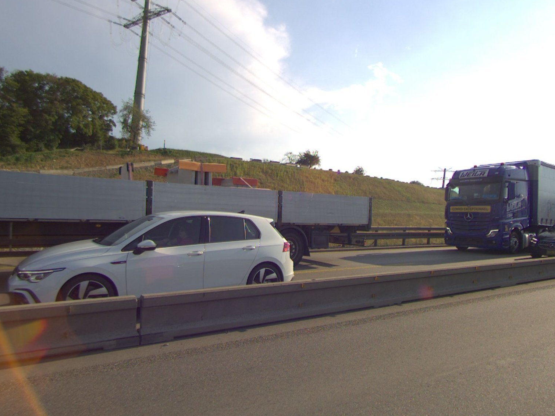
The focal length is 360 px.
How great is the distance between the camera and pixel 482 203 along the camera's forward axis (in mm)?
15843

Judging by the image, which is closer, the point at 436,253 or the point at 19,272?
the point at 19,272

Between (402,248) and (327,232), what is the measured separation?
440cm

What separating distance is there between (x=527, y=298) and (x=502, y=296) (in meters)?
0.37

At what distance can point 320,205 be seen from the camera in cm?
1026

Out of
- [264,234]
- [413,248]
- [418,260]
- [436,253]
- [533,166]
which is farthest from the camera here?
[533,166]

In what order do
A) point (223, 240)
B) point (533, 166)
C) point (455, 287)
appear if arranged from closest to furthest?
point (223, 240)
point (455, 287)
point (533, 166)

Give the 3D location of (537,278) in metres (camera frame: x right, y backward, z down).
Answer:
(6.26, -9.07, 1.64)

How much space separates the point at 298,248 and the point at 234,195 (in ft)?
9.71

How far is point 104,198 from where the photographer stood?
711 centimetres

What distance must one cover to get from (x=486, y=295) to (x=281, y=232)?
4041 mm

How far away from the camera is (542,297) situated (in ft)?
22.6

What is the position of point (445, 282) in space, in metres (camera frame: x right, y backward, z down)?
(3.25, -7.21, 1.39)

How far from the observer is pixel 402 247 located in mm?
15797

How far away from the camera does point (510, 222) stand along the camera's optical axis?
632 inches

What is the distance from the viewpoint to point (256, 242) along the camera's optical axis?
5843 mm

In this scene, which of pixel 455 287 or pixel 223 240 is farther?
pixel 455 287

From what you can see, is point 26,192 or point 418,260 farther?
point 418,260

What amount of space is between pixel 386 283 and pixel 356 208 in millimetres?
4998

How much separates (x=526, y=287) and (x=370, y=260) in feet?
13.9

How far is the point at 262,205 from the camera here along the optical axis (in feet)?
30.0

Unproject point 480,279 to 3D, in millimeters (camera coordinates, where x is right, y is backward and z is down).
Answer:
(4259, -7868, 1449)

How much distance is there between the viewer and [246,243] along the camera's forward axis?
5.72 m
